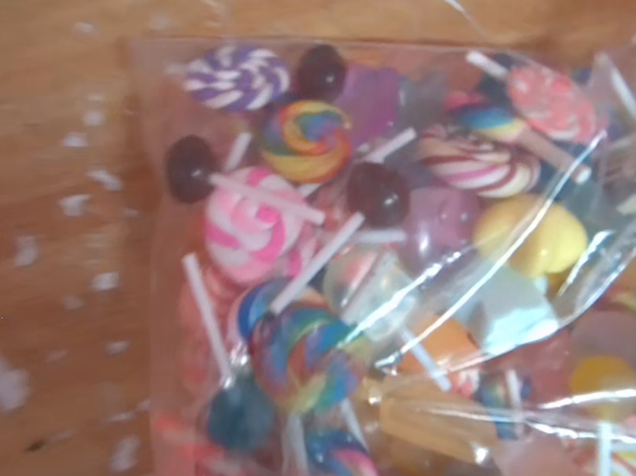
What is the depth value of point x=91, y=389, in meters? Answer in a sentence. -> Seen from the camera, point x=91, y=389 lies at a depth of 0.135 meters.
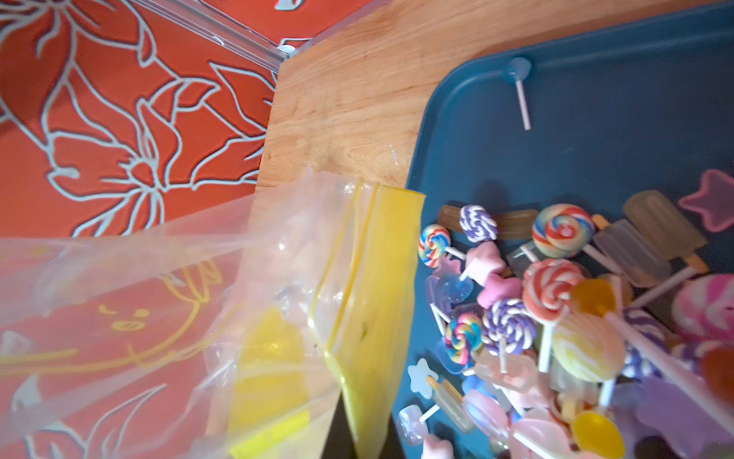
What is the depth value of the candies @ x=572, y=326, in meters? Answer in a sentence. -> Seen from the camera, the candies @ x=572, y=326 lies at a depth of 0.112 meters.
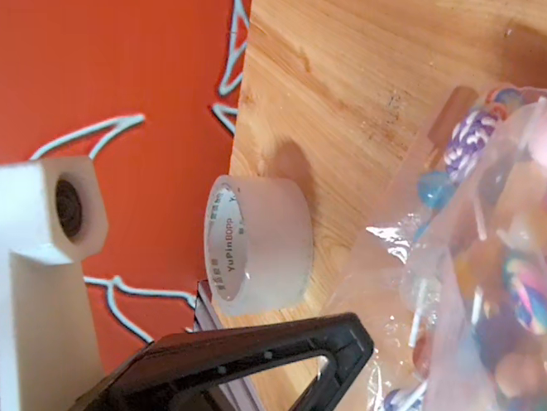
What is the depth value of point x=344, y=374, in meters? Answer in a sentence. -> Seen from the camera, point x=344, y=374 lies at a depth of 0.194 meters.
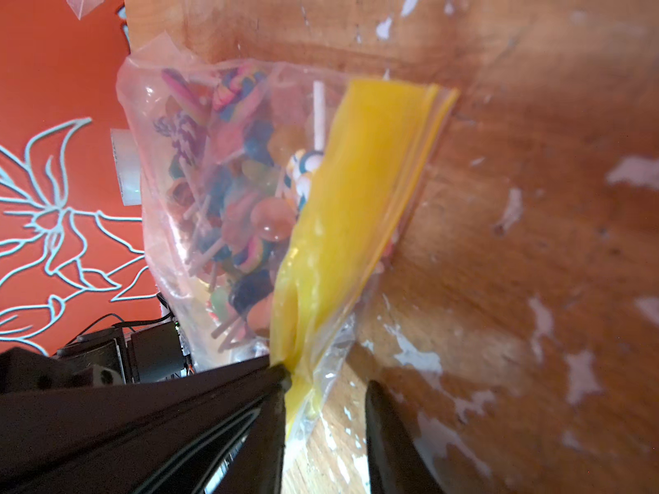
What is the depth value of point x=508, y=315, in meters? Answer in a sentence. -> Seen from the camera, point x=508, y=315 lies at a depth of 0.059 meters.
